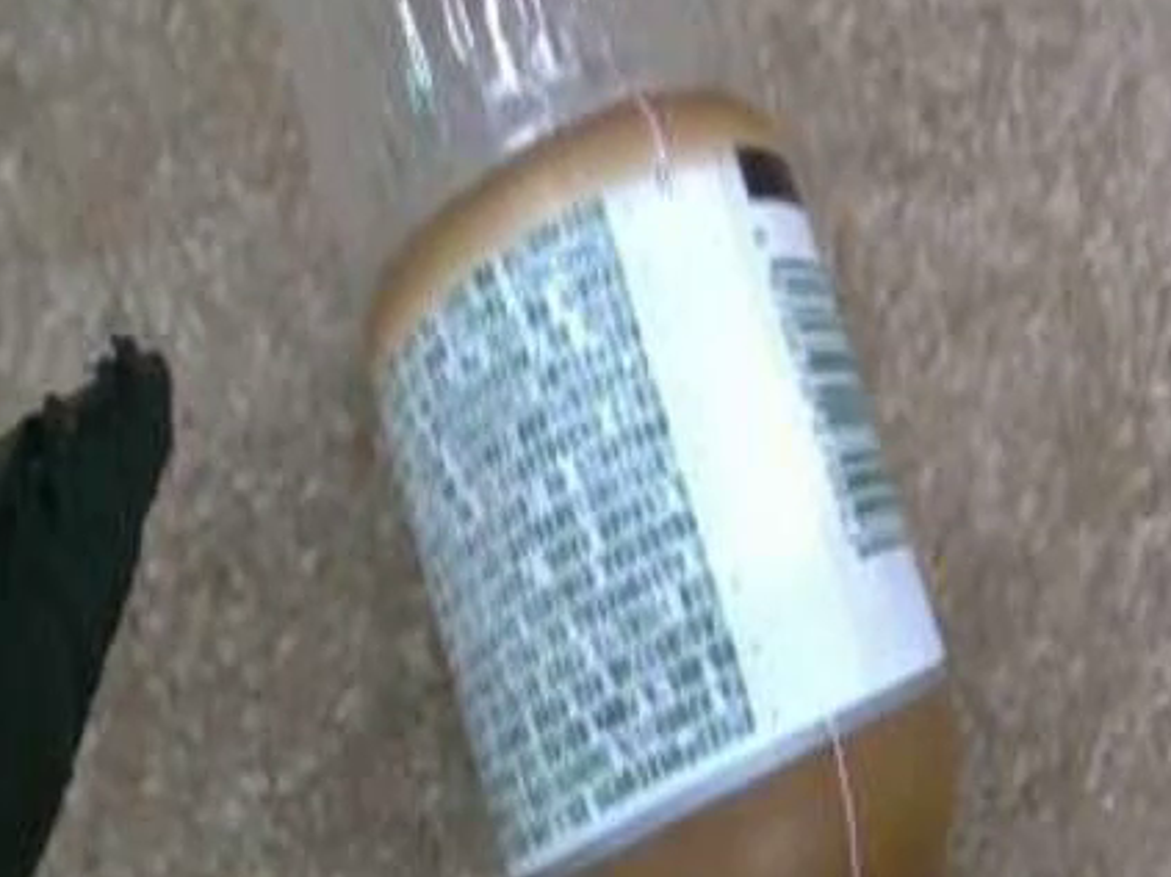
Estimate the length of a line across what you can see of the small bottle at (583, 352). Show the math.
Real size ≈ 5.0 cm
Edge pixels: (380, 411), (830, 282)
Size in the image = sqrt((830 - 380)^2 + (411 - 282)^2) = 468 px
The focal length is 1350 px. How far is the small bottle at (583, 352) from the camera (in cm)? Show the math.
Distance = focal length * real size / size in the image = 1350 * 5.0 / 468 = 14.4 cm
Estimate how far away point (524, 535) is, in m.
0.134
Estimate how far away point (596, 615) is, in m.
0.130
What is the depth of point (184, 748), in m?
0.158
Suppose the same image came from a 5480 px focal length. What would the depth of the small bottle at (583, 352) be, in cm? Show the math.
Distance = focal length * real size / size in the image = 5480 * 5.0 / 468 = 58.5 cm
